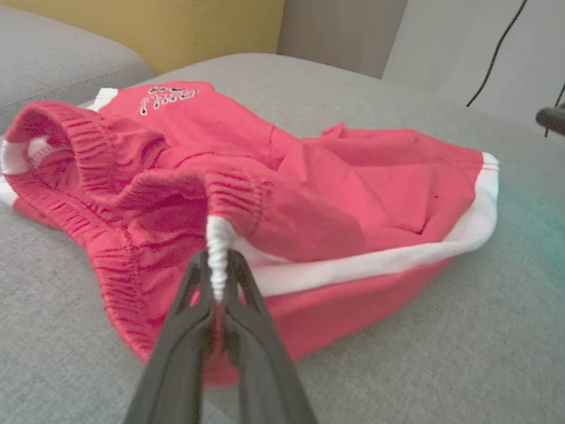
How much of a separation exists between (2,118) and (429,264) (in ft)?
1.538

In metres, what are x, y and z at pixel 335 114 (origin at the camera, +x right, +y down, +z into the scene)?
(0.049, -0.093, 0.353)

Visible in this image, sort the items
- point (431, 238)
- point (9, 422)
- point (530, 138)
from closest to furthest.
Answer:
1. point (9, 422)
2. point (431, 238)
3. point (530, 138)

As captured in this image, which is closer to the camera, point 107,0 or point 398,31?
point 107,0

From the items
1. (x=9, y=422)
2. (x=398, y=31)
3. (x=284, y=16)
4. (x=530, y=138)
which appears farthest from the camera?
(x=398, y=31)

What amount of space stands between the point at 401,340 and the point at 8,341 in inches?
6.86

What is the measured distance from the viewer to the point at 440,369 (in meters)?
0.163

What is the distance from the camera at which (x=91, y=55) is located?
48.8 cm

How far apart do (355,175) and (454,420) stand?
0.410 ft

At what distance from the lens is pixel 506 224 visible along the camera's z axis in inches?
10.65

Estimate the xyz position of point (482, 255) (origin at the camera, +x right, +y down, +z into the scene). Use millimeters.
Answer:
(123, 28, 236)

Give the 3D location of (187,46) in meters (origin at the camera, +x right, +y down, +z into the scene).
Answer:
(-0.162, -0.286, 0.588)

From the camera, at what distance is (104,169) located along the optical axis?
0.147 metres

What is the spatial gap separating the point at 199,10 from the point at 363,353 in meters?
0.587

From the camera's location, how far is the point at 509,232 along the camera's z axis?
0.863 feet

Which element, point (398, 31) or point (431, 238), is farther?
point (398, 31)

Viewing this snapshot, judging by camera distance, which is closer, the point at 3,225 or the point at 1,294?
the point at 1,294

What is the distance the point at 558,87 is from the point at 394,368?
96.3 centimetres

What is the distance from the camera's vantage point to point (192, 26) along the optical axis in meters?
0.570

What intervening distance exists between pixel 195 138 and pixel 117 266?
12.0cm

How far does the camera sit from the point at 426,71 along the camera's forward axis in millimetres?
973

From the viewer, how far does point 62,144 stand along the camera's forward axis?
0.161 metres

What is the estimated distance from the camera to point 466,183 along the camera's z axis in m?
0.260
